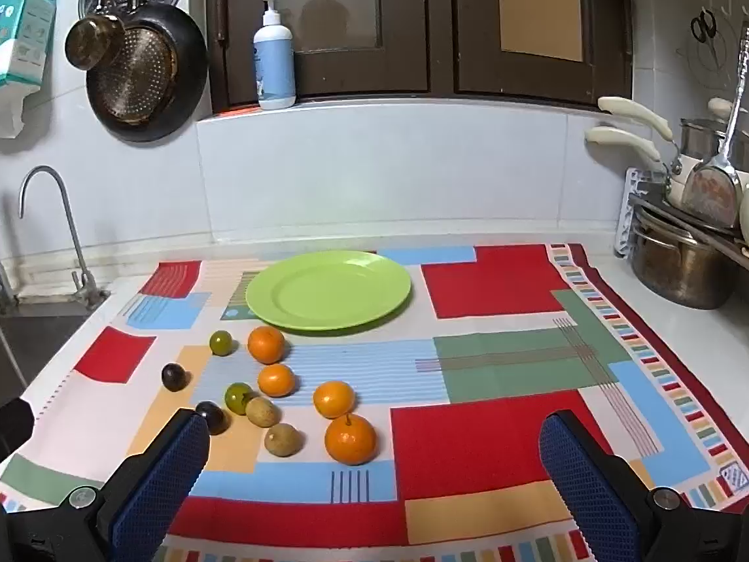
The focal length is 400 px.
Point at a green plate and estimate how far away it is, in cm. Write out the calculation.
Location: (315, 292)
Edge pixels: (246, 290), (409, 290)
Span in pixels = 409 − 246 = 163 px
Real span ≈ 21.5 cm
Distance = focal length × real span ÷ span in pixels = 400 × 21.5 ÷ 163 = 52.8 cm
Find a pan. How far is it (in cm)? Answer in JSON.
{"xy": [148, 87], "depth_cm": 46.3}
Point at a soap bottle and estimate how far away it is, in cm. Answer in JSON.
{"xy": [271, 44], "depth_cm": 49.0}
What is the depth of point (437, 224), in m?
0.627
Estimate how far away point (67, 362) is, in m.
0.400
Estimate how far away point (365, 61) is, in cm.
56.6
